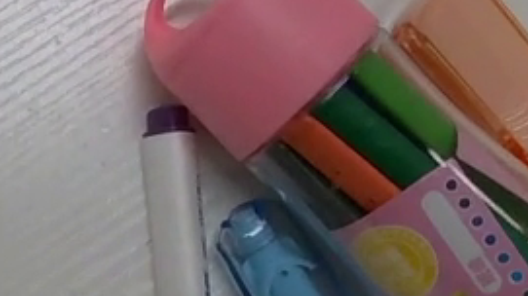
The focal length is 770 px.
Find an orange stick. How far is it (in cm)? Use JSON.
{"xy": [322, 148], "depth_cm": 15.6}
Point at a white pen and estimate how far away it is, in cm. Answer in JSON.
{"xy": [170, 166], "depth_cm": 18.3}
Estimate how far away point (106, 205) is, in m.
0.18
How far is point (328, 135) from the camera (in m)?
0.15
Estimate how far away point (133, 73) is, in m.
0.18
